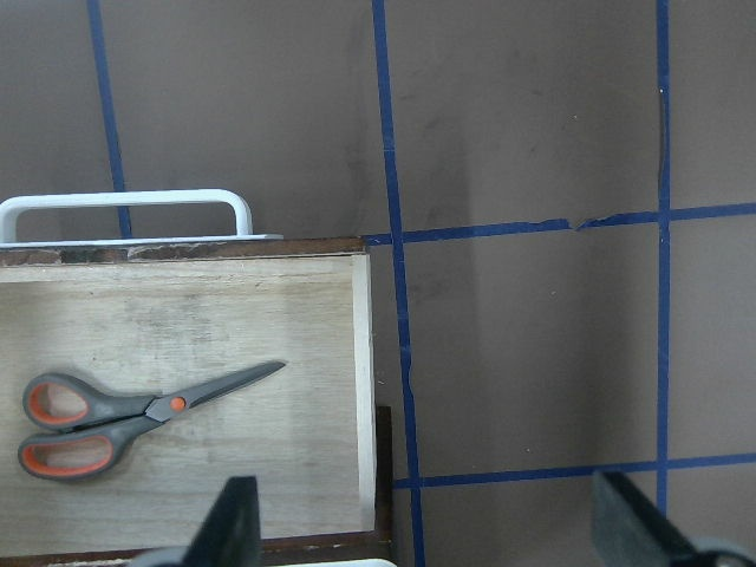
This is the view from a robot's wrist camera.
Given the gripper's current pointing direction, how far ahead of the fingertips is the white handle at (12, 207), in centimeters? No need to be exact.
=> 21 cm
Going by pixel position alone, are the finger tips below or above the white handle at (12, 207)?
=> below
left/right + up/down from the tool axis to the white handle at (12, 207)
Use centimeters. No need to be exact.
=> 25 cm to the left and 9 cm up
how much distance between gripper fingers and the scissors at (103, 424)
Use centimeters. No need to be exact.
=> 31 cm
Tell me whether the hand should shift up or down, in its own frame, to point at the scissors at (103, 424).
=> down
